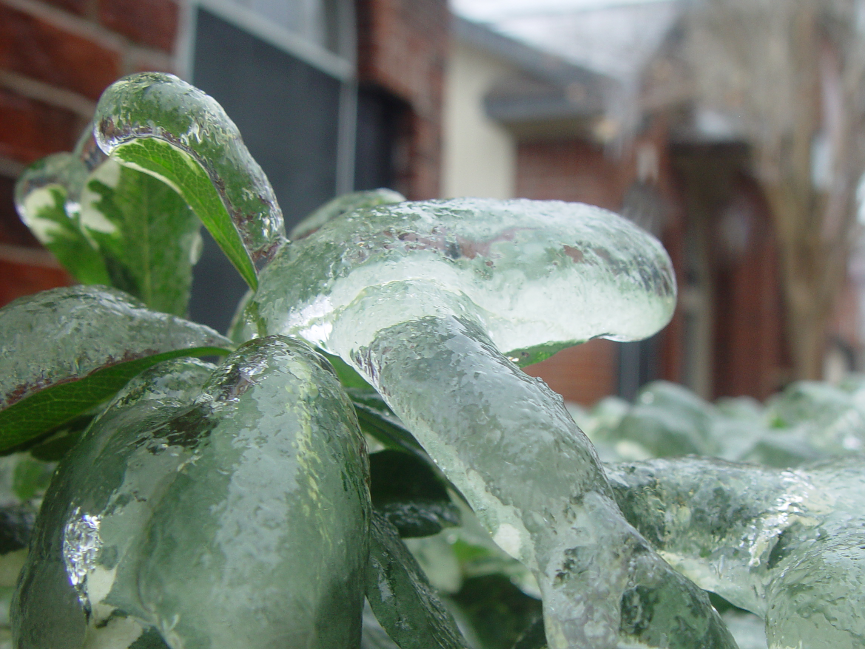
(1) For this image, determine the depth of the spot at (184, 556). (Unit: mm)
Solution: 173
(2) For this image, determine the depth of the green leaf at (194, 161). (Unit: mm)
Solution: 188
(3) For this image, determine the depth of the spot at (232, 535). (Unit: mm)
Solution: 173
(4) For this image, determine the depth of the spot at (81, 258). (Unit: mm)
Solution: 213
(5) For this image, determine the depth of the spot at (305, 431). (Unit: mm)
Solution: 177
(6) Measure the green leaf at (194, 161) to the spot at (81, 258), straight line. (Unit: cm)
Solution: 4.0
